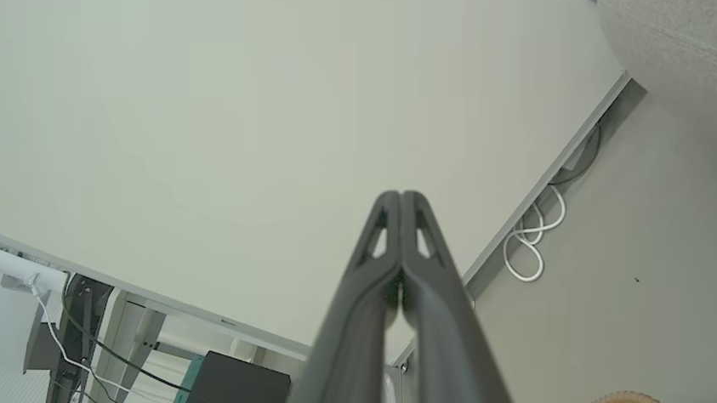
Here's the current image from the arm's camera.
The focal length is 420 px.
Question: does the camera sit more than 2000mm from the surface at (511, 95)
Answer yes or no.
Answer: no

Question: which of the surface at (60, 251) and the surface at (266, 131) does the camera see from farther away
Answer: the surface at (60, 251)

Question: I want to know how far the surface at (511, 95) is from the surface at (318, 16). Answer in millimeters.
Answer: 355mm

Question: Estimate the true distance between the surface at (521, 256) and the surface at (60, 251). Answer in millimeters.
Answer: 974mm

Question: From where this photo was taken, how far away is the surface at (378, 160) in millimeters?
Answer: 788mm

